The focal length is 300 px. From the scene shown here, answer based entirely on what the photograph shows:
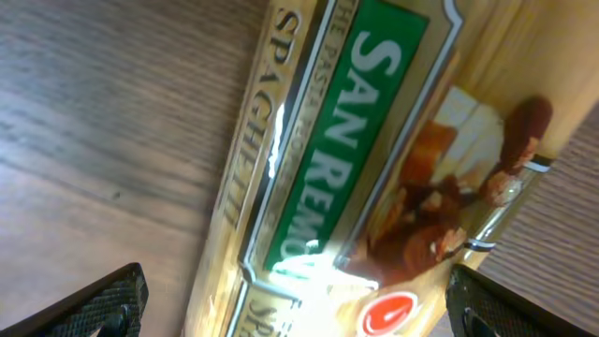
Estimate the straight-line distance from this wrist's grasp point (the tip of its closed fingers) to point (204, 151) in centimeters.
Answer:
5.2

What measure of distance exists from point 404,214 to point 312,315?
40 mm

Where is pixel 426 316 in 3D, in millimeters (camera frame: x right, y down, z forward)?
(39, 45, 92)

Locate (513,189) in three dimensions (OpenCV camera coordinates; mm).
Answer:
(55, 5, 76)

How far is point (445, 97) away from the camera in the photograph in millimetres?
61

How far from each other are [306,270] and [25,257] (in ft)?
0.39

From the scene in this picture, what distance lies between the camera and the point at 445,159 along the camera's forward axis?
0.222 feet

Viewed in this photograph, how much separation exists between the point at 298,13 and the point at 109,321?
0.290 feet

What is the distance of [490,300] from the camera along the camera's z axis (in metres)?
0.07

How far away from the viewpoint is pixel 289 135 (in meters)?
0.07

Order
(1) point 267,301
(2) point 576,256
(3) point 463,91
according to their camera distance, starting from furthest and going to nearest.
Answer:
(2) point 576,256
(1) point 267,301
(3) point 463,91

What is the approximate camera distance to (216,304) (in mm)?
95

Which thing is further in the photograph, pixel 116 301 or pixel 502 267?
pixel 502 267

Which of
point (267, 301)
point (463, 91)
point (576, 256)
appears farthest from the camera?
point (576, 256)

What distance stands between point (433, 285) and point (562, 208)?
0.217ft

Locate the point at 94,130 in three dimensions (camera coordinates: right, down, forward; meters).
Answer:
(-0.067, -0.012, 0.100)

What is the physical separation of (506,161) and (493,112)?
0.01m

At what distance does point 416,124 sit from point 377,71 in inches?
0.54

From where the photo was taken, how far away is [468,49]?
58 mm

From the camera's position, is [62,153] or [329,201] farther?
[62,153]

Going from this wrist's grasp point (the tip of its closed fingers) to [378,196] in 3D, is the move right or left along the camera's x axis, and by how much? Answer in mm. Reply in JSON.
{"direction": "right", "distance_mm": 19}

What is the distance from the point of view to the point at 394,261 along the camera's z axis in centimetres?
7.9

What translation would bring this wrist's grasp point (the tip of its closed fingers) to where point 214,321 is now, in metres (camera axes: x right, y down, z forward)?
(-0.026, 0.014, 0.002)

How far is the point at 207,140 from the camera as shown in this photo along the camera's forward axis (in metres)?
0.10

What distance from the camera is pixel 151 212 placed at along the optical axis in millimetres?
112

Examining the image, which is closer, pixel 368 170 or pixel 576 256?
pixel 368 170

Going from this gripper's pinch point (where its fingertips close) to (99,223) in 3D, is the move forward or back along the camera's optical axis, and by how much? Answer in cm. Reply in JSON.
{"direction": "forward", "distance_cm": 1.9}
